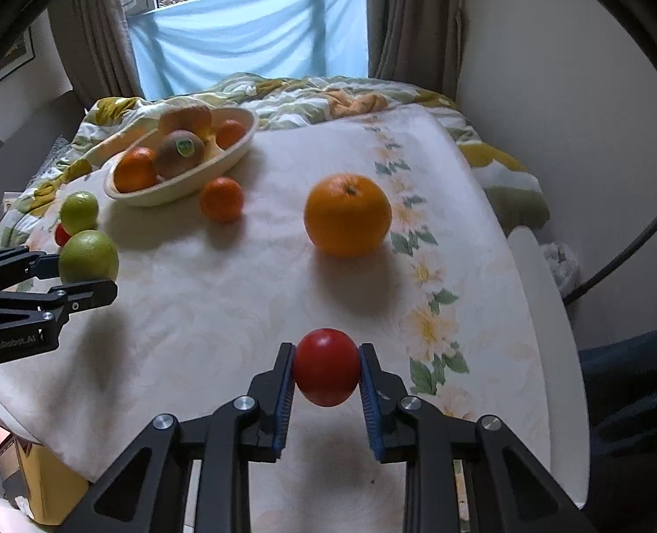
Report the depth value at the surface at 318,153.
27.5 cm.
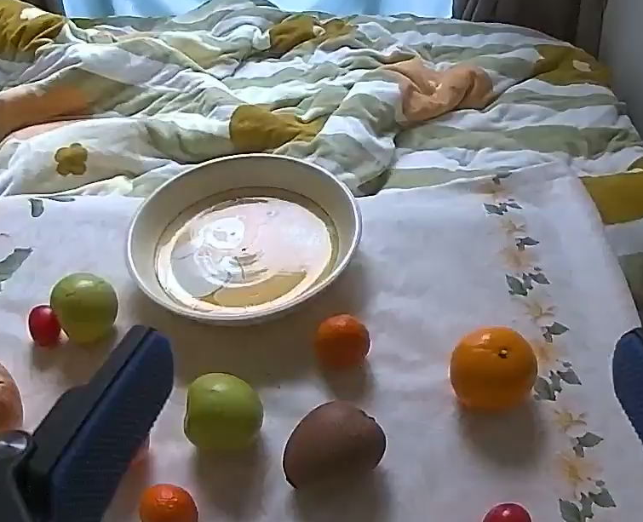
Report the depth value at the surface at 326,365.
37.4 cm.
